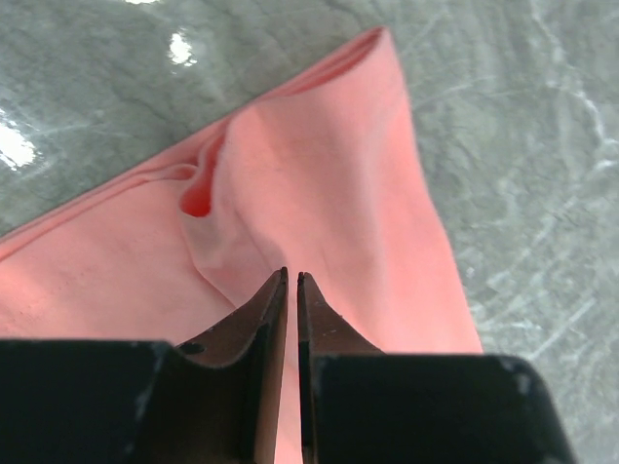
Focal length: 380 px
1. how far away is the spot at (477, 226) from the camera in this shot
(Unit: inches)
9.1
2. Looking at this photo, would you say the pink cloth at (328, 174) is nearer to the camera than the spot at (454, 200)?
yes
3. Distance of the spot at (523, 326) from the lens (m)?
0.303
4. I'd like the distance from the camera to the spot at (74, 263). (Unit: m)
0.145
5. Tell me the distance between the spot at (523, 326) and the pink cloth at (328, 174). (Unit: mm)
235
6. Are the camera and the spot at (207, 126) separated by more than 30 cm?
no
